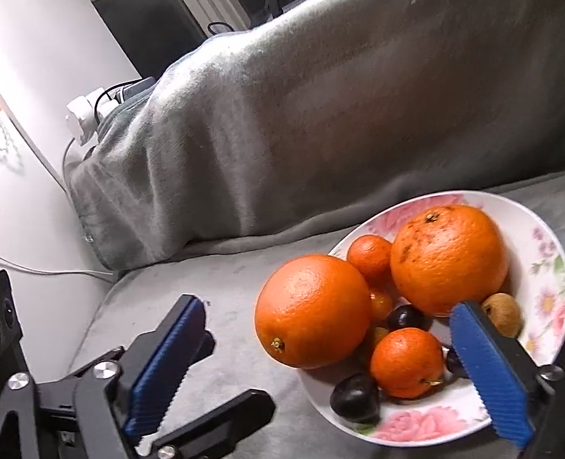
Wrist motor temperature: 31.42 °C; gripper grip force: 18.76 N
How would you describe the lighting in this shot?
Fairly bright and clear
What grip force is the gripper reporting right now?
The gripper is reporting a grip force of 18.76 N.
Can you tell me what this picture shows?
A gripper with blue-padded fingers is near a flowery plate of orange citrus and smaller dark and brownish fruits, set on a grey fabric-covered surface.
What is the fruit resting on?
The fruit is resting on a white plate with a floral pattern.
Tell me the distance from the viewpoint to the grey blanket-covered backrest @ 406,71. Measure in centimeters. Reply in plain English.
Estimated at 20.6 centimetres.
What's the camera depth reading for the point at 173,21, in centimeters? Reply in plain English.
Roughly 85.7 centimetres.
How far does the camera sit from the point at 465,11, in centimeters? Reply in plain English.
16.0 centimetres, roughly.
